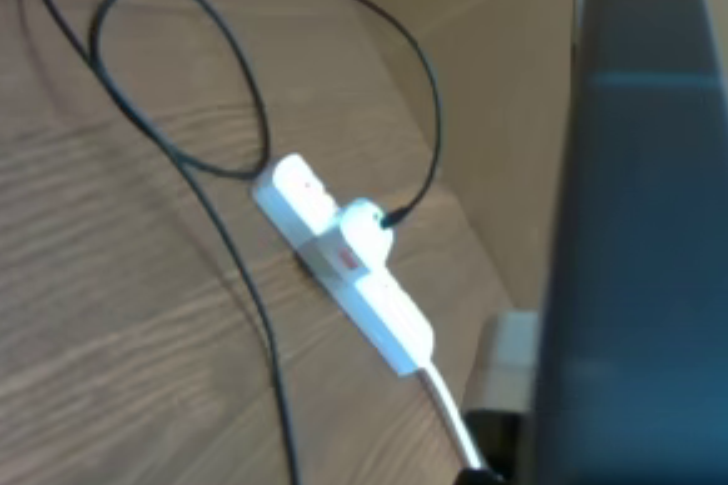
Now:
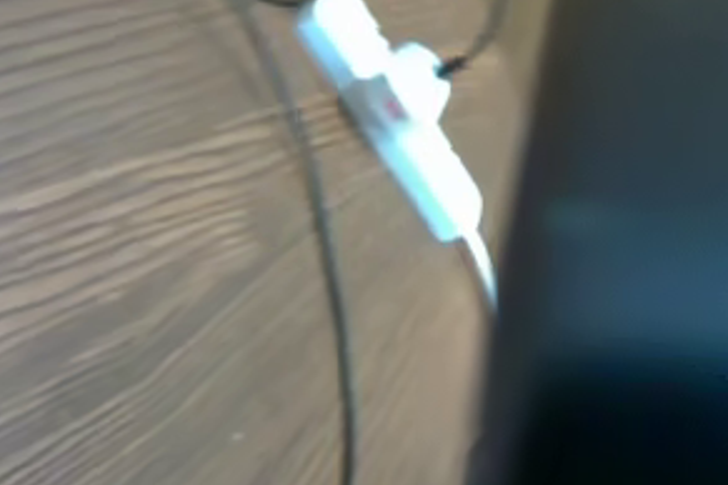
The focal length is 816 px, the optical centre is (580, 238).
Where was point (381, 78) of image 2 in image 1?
[335, 231]
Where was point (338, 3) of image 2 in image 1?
[291, 169]
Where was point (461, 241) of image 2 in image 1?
[422, 373]
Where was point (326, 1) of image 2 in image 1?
[280, 168]
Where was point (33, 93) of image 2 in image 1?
[20, 288]
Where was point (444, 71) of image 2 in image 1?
[388, 221]
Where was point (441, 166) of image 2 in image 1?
[394, 305]
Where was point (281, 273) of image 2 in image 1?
[247, 424]
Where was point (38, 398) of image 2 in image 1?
out of view
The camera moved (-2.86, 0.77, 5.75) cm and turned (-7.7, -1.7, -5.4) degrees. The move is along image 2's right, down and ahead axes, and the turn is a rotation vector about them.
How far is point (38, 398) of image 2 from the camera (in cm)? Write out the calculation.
Match in image 1: out of view, so can't triangulate
Estimated depth ≈ 30.9 cm
